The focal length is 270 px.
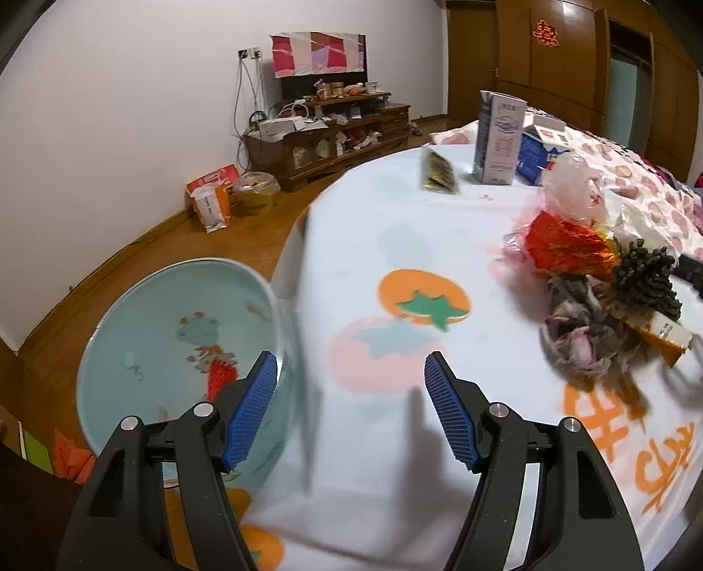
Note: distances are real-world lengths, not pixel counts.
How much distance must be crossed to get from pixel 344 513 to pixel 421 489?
3.8 centimetres

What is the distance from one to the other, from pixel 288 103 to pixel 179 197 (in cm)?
102.0

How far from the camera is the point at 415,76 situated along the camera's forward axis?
265.8 centimetres

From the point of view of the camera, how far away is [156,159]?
128.0cm

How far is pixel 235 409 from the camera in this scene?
7.3cm

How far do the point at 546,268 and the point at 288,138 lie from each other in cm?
167.9

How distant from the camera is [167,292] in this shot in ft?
0.845

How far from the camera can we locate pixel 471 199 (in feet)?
0.927

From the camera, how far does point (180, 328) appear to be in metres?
0.289

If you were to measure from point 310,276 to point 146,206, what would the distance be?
1.828m

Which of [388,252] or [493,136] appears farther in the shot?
[493,136]

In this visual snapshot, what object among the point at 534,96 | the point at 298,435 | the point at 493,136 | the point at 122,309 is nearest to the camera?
the point at 298,435

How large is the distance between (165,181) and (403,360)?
1918mm

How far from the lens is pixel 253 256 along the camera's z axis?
1.253 metres

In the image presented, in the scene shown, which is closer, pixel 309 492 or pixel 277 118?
pixel 309 492

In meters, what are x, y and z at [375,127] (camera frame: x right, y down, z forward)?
(0.204, -1.334, 2.042)

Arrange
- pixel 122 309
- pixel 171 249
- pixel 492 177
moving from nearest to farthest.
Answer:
pixel 122 309, pixel 492 177, pixel 171 249

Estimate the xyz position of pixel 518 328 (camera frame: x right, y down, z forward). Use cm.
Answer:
(11.3, 2.9, 16.0)

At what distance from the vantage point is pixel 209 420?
0.212 feet

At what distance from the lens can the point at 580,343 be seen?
0.128 metres

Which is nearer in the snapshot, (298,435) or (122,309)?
(298,435)

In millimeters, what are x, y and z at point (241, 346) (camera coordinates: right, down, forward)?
(-139, 77, 323)

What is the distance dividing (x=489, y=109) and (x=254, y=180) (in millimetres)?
1505
